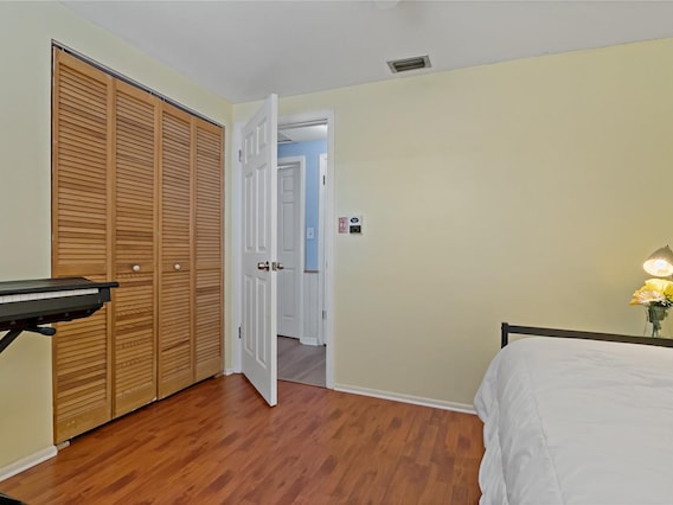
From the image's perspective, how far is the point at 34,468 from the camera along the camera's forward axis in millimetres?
1763

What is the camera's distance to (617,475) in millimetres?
611

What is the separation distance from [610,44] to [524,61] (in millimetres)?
445

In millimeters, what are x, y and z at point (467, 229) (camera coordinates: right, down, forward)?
(865, -152, 2386)

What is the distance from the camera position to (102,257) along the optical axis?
2100mm

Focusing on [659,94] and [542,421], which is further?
[659,94]

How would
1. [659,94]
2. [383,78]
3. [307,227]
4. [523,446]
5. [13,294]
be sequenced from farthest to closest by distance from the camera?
[307,227] → [383,78] → [659,94] → [13,294] → [523,446]

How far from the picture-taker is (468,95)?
2378mm

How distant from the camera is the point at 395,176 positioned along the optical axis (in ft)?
8.45

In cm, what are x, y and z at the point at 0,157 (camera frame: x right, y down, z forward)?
(-148, -42, 167)

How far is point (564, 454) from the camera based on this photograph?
701 mm

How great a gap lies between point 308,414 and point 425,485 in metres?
0.92

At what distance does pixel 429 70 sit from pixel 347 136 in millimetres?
705

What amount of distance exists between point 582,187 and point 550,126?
422 mm

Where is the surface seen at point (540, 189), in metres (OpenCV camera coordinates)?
(1.26, -0.39, 2.21)

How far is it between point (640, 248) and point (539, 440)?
1.82 m

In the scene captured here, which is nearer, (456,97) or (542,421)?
(542,421)

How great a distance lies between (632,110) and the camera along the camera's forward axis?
202cm

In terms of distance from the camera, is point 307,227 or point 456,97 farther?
point 307,227

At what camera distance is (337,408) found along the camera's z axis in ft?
8.02

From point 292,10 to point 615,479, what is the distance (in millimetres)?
2124

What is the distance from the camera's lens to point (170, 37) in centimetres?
212

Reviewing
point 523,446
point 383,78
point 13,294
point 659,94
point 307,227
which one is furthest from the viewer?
point 307,227
